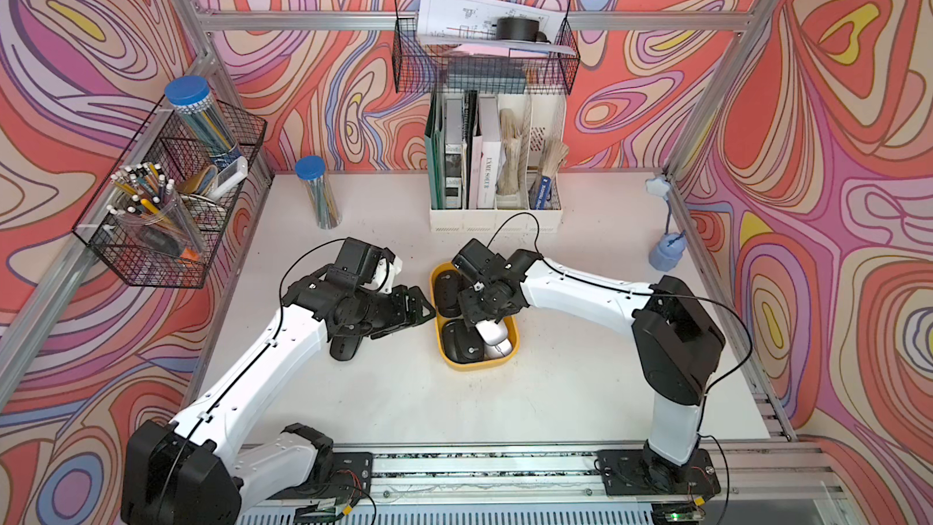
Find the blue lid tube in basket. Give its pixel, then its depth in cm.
(191, 97), 70.6 cm
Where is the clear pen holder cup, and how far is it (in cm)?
(142, 194), 61.2 cm
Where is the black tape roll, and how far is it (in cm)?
(508, 29), 84.0 cm
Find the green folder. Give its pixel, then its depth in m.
(435, 138), 0.883 m
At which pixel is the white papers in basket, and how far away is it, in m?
(443, 14), 0.869 m
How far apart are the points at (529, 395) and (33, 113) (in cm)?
91.4
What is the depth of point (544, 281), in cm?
60.6
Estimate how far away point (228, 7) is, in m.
0.899
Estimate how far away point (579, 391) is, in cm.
85.8
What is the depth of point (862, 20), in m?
0.683
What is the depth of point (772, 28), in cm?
88.9
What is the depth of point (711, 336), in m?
0.511
